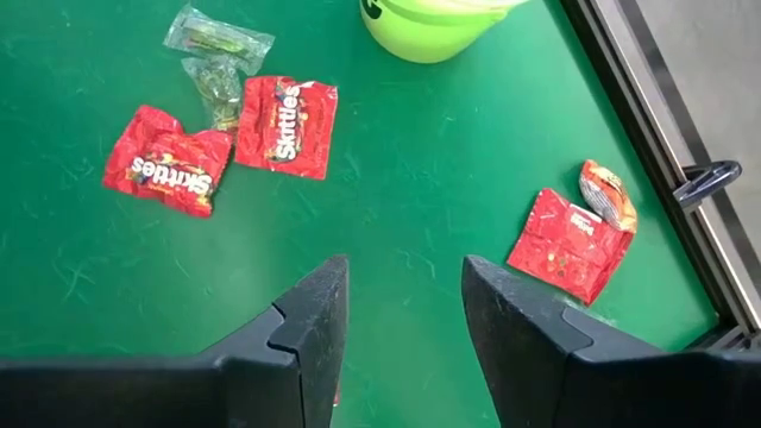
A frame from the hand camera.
### in this photo, which way does the red pack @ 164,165 have to slide to end up at the lime green basket @ 423,29: right or left? Answer in JSON.
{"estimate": "right"}

### Is the width of the red pack too great for fingers that open to 20 cm? Answer in JSON.
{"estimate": false}

### To get to the lime green basket @ 423,29, does the red pack need to travel up or down in the frame? Answer in JSON.
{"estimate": "up"}

